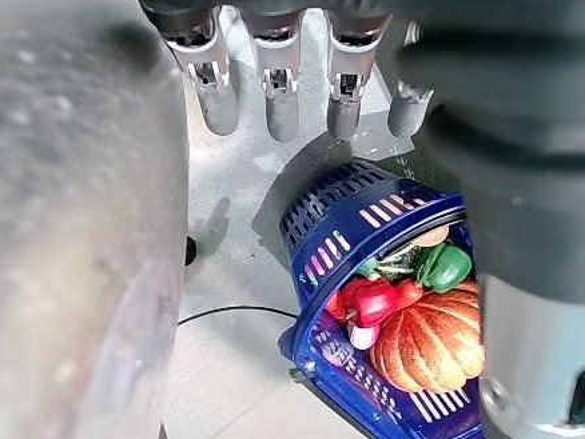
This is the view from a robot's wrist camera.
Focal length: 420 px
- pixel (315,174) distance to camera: 79.3 centimeters
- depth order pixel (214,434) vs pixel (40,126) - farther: pixel (214,434)
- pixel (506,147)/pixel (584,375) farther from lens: pixel (584,375)
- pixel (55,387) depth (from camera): 8.4 centimeters
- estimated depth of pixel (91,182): 10.3 centimeters
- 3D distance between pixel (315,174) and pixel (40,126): 70.5 centimeters
